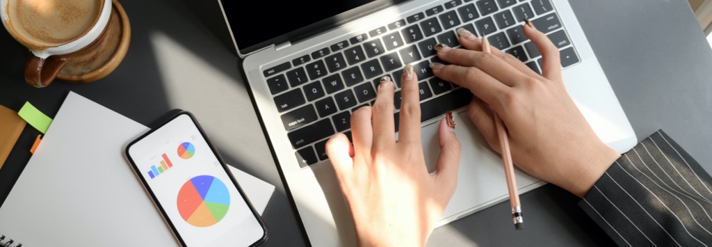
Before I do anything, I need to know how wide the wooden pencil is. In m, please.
Around 0.007 m
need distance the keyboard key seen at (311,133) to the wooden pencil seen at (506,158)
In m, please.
Around 0.175 m
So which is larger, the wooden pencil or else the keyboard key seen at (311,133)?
The wooden pencil
